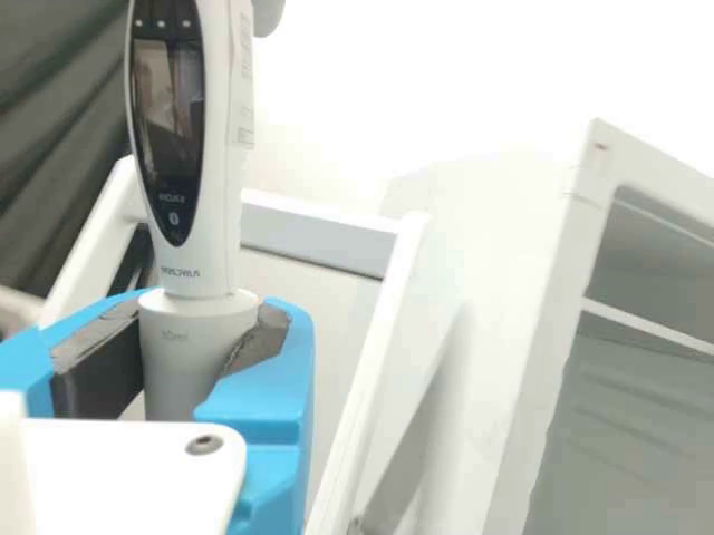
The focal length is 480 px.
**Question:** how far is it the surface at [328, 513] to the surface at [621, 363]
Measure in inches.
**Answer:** 17.6 in.

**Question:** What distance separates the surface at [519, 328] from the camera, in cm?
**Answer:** 34.1 cm.

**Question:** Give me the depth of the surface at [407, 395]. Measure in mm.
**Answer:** 454 mm.

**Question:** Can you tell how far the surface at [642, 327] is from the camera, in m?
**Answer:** 0.390 m.

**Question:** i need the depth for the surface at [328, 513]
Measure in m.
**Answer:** 0.321 m.

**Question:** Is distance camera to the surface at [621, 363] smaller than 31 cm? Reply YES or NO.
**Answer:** NO.

